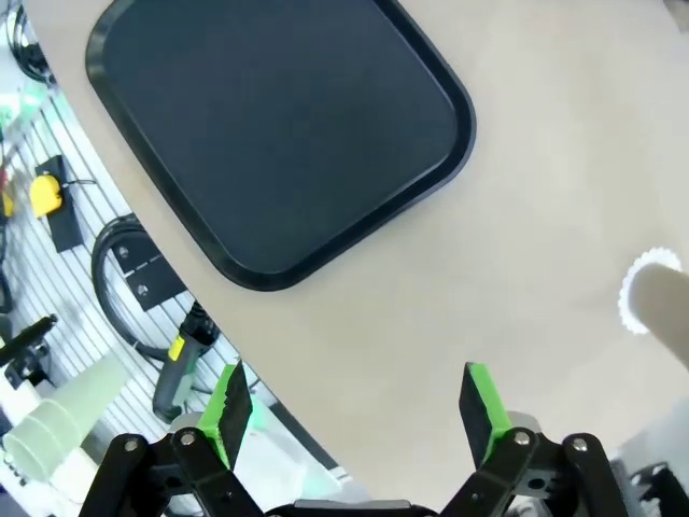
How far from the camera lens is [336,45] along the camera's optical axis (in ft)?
0.948

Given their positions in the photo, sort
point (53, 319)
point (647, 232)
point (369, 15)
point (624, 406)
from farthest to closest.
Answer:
point (53, 319), point (624, 406), point (647, 232), point (369, 15)

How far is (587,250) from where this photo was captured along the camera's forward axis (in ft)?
1.074

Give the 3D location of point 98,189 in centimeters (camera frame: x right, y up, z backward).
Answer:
(-36.9, 12.2, -48.7)

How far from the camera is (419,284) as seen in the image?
1.143 feet

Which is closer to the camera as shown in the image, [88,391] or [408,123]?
[408,123]

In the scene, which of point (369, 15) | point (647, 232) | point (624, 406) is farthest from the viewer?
point (624, 406)

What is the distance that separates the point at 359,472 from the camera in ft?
1.378

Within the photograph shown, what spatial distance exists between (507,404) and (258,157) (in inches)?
13.96

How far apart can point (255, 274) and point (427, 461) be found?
0.289 metres

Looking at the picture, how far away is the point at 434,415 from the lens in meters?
0.390

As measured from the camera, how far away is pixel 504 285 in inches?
13.52

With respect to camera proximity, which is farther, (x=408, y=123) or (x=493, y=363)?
(x=493, y=363)

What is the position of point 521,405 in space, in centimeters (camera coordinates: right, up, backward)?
(19.2, -14.8, -38.2)

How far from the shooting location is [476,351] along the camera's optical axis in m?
0.365

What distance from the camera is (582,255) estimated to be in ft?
1.080

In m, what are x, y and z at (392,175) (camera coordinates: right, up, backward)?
(0.038, 0.081, -0.319)

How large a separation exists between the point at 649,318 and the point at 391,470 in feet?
1.082

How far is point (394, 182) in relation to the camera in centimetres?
32.0

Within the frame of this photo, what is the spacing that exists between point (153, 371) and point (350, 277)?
421mm

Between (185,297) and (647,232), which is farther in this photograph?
(185,297)

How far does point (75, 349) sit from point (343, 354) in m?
0.532

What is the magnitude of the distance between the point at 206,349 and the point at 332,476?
0.305m
